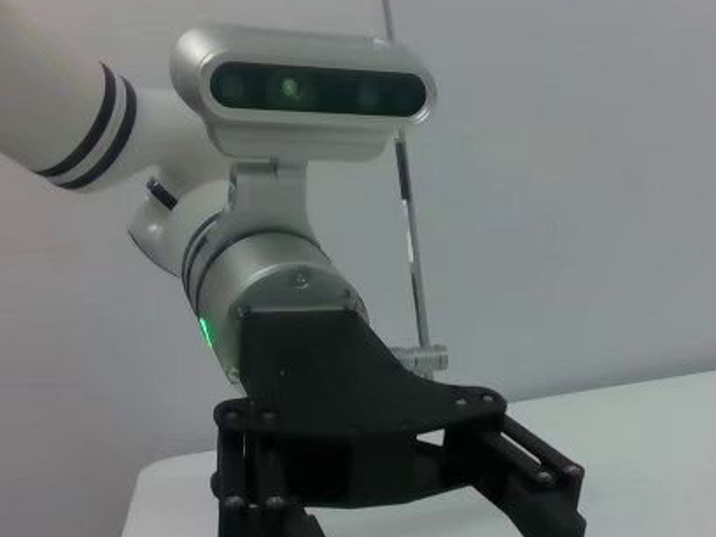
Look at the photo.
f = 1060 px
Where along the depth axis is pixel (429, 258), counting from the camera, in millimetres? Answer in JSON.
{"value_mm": 826}
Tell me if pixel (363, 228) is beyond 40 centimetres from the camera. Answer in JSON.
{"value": true}
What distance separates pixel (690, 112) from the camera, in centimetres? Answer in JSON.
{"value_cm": 81.5}
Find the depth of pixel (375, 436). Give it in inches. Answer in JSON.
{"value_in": 13.3}
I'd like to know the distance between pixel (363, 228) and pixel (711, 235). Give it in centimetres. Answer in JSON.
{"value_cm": 27.8}
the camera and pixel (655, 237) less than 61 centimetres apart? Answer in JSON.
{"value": false}
